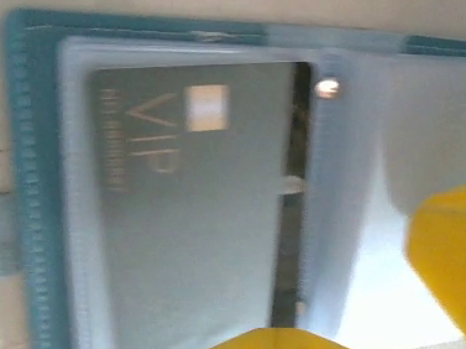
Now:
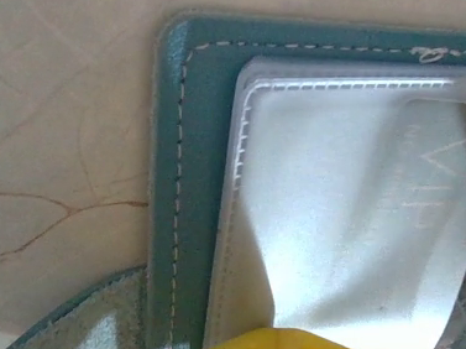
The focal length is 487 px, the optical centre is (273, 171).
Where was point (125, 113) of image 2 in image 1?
out of view
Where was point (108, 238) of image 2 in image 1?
out of view
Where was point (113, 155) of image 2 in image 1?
out of view
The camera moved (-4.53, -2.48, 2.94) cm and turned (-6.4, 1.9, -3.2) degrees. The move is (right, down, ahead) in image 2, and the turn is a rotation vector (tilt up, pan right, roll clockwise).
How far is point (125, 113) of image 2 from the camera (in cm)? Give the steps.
Same point in image 1: out of view, so can't triangulate
Estimated depth ~ 6.6 cm
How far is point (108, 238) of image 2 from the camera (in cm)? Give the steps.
Same point in image 1: out of view, so can't triangulate
Estimated depth ~ 7.5 cm
